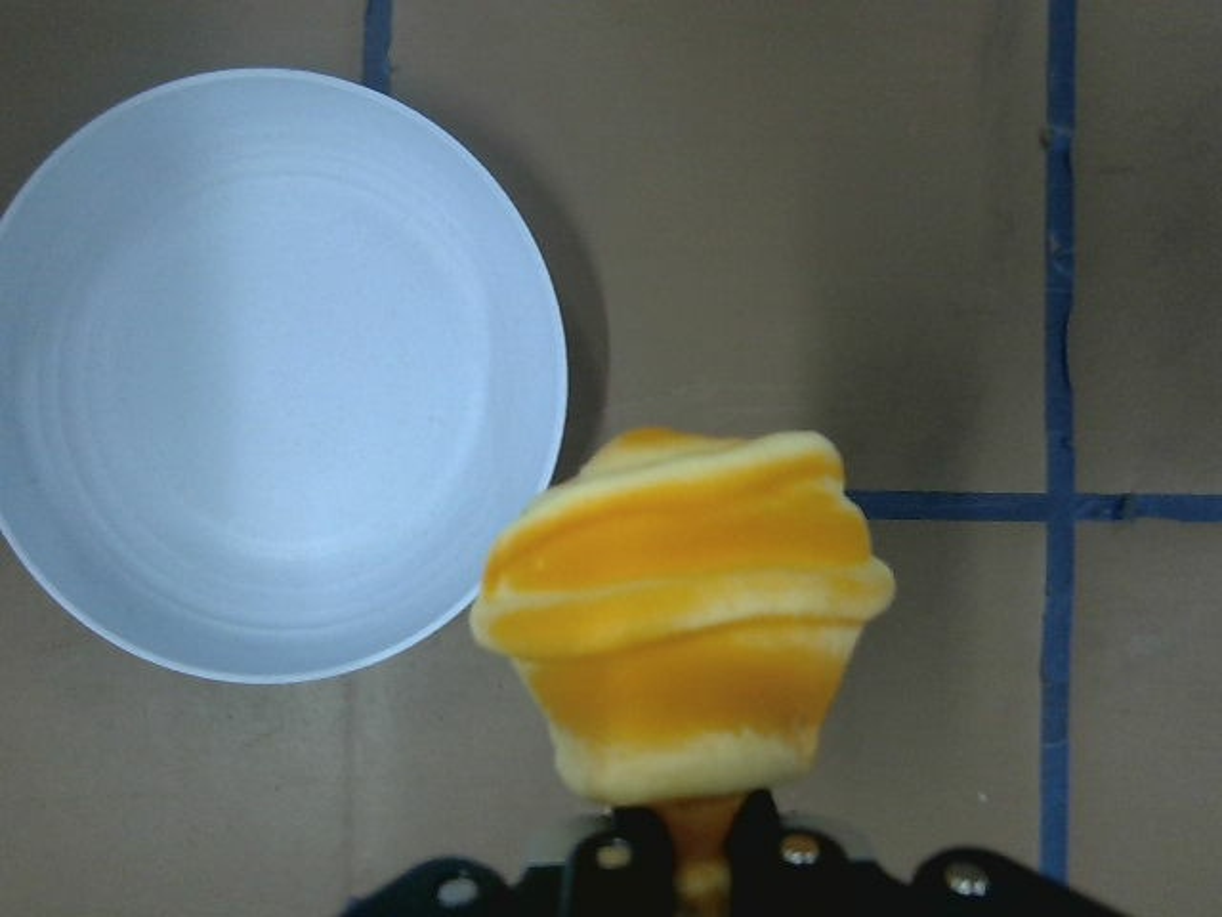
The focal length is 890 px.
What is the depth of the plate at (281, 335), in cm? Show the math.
Real size ≈ 19.9 cm
Opposite edges: (283, 71), (283, 681)
Size in pixels = 681 - 71 = 610 px
Depth = focal length · real size / size in pixels = 890 · 19.9 / 610 = 29.0 cm
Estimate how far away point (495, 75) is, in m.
0.31
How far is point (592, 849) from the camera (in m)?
0.11
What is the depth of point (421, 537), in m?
0.31
